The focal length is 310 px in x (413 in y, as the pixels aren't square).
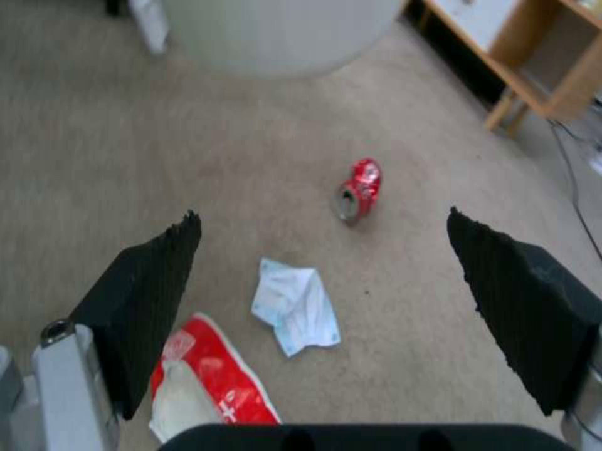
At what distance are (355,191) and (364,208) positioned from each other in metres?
0.045

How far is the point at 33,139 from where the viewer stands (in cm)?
43.0

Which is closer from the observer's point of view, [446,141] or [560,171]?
[446,141]

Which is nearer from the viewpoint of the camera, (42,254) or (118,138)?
(42,254)

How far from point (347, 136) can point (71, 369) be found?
0.748m

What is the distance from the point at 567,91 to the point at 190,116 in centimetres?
129.0

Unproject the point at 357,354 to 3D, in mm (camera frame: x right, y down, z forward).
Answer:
(82, 142, 446)

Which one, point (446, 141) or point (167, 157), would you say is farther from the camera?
point (446, 141)

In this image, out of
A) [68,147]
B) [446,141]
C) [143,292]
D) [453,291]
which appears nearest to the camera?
[143,292]

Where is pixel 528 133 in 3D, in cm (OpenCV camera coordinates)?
(106.4, -32.5, 142.6)

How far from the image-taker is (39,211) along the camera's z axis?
0.380 metres

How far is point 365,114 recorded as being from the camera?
86.5 cm

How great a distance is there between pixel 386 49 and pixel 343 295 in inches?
40.69

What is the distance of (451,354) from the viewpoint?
1.693 feet

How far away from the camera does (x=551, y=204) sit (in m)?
1.061

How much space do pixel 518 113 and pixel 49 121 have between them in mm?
1660

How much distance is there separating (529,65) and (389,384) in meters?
1.448

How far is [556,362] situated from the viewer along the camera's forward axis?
7.6 cm

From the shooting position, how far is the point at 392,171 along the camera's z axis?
76.1 centimetres

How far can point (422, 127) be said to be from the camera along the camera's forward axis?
97.5cm

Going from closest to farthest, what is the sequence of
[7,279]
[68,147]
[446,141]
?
1. [7,279]
2. [68,147]
3. [446,141]

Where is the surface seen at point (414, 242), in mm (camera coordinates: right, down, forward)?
(237, 27, 645)

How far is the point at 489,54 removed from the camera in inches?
48.37
